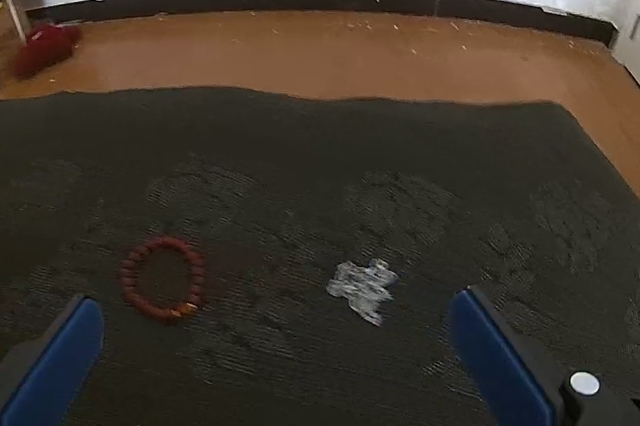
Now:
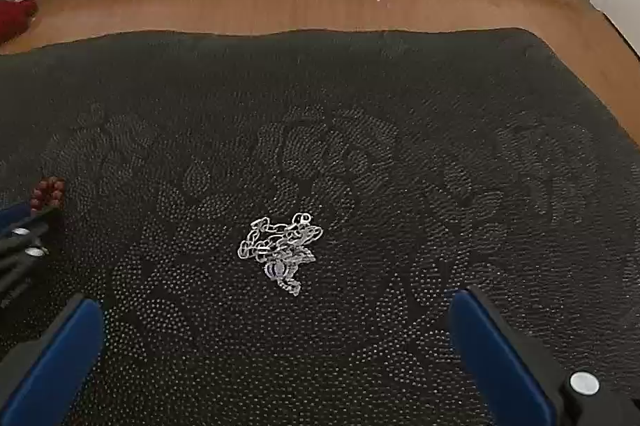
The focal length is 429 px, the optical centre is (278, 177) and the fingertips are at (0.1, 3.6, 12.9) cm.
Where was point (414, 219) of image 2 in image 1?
[463, 266]
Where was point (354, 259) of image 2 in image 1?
[417, 297]
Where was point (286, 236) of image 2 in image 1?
[367, 278]
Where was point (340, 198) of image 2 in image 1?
[407, 249]
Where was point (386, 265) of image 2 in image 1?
[439, 304]
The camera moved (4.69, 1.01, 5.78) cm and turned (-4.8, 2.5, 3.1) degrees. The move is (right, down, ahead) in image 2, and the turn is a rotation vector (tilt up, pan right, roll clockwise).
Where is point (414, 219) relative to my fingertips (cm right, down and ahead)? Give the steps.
Same point in image 1: (463, 266)
Lens distortion: too large to triangulate
Depth ≈ 23.6 cm
Right of the camera ≈ 7.7 cm
Down from the camera ≈ 2.4 cm
From the fingertips = (right, down, depth) - fingertips = (7.7, 2.4, 23.6) - (0.1, 3.6, 12.9) = (7.6, -1.2, 10.7) cm
Is that point where the fingertips would close? no
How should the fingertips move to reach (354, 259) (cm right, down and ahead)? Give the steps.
Same point in image 1: (417, 297)
Lens distortion: too large to triangulate
Depth ≈ 22.4 cm
Right of the camera = (x - centre x) × depth / focal length = (354 - 278) × 22.4 / 429 = 4.0 cm
Down from the camera = (y - centre y) × depth / focal length = (259 - 177) × 22.4 / 429 = 4.3 cm
From the fingertips = (right, down, depth) - fingertips = (4.0, 4.3, 22.4) - (0.1, 3.6, 12.9) = (3.9, 0.7, 9.5) cm
Is that point where the fingertips would close? no
